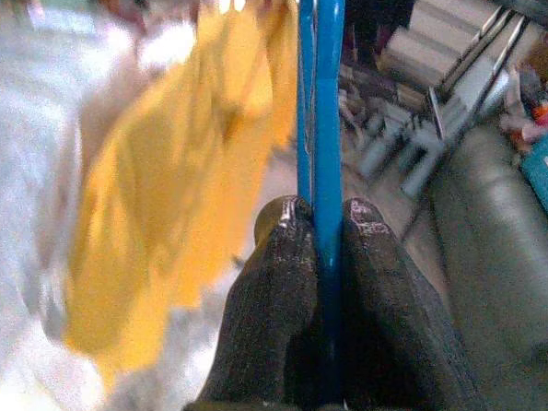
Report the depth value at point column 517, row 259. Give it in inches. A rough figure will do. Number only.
37
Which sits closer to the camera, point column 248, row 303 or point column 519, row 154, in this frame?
point column 248, row 303
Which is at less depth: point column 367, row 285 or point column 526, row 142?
point column 367, row 285
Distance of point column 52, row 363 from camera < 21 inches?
No.
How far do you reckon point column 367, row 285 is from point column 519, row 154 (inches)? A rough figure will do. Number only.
55
